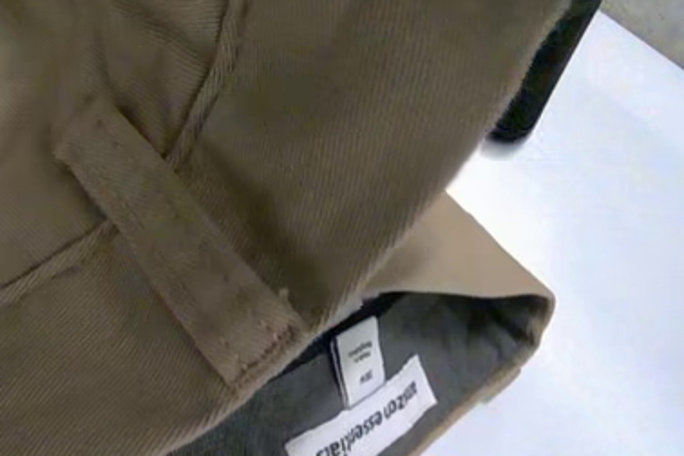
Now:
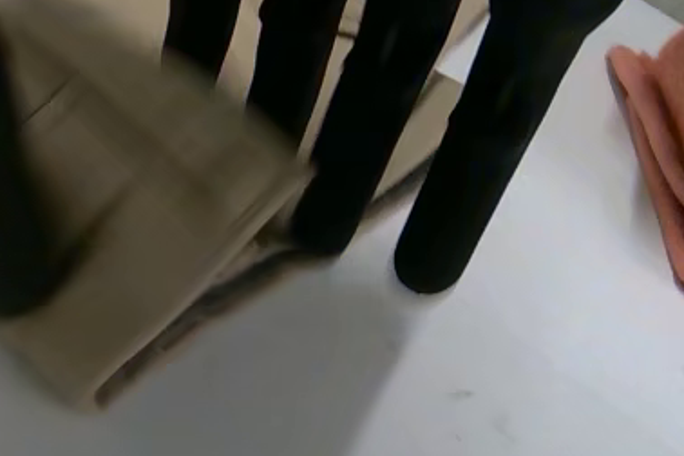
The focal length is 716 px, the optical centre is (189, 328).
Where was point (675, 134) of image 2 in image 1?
out of view
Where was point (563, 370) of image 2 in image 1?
out of view
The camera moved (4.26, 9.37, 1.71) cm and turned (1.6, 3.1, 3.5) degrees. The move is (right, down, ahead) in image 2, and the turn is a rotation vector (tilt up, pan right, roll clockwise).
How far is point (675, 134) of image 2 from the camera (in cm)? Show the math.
Same point in image 1: out of view, so can't triangulate
Depth ≈ 29.6 cm
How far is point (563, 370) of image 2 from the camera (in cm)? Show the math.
Same point in image 1: out of view, so can't triangulate
Depth ≈ 18.9 cm
